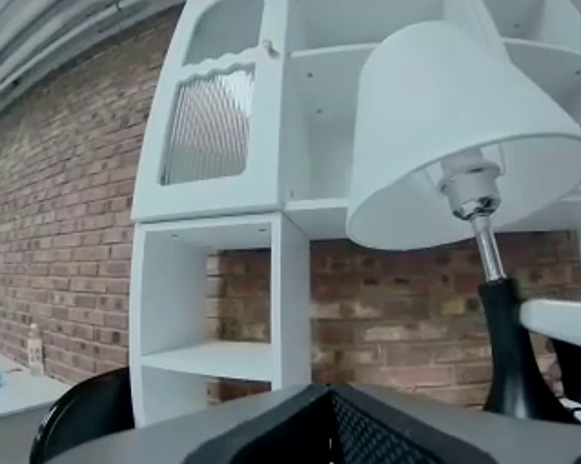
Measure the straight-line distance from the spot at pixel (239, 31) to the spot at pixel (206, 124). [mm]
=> approx. 246 mm
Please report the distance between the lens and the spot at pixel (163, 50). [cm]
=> approx. 108.0 cm
